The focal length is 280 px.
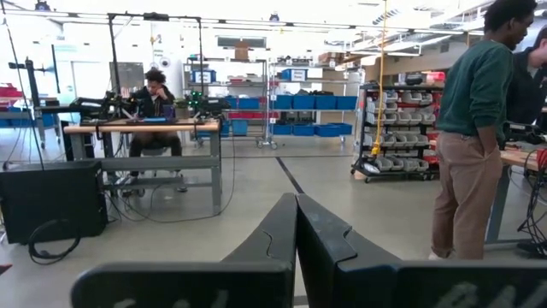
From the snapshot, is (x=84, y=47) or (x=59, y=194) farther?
(x=84, y=47)

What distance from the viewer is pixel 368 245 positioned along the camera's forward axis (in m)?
0.064

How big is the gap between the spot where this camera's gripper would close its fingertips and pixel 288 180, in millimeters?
3579

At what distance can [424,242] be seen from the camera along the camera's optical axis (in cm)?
222.8

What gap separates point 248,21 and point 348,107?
2.318 metres

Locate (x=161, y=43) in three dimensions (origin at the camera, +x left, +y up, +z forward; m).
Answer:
(1.715, 1.769, 4.335)

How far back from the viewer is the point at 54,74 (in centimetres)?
439.5

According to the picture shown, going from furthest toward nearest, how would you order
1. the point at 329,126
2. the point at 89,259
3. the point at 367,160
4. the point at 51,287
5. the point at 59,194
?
the point at 329,126
the point at 367,160
the point at 59,194
the point at 89,259
the point at 51,287

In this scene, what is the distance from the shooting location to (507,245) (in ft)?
6.796

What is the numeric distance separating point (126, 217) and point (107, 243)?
444 millimetres

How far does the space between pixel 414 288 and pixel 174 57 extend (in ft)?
15.709

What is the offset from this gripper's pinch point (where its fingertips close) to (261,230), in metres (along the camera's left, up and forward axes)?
(0.013, -0.001, -0.036)

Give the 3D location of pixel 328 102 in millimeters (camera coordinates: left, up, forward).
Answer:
(-964, 884, 4577)

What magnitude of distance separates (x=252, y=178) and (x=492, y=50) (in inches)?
114.47

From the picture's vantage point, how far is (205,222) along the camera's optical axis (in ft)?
8.130

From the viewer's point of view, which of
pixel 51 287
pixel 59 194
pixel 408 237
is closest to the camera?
pixel 51 287

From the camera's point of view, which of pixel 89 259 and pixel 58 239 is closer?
pixel 89 259

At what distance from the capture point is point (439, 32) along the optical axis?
16.781ft

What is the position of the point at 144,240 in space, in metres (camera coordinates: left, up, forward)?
(0.981, -0.660, 2.144)

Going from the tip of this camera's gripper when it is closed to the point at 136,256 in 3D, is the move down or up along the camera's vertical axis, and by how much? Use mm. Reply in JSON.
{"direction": "down", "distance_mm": 687}

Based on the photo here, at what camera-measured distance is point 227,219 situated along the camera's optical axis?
2.544 meters

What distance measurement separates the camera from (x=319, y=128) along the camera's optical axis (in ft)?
16.597

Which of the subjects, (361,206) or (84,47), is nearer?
(361,206)

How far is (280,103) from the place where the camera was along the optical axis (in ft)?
14.842

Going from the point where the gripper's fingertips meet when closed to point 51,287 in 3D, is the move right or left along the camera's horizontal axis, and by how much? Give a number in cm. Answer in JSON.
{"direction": "left", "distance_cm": 128.4}

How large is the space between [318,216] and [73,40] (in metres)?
5.732

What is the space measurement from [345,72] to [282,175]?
2839 mm
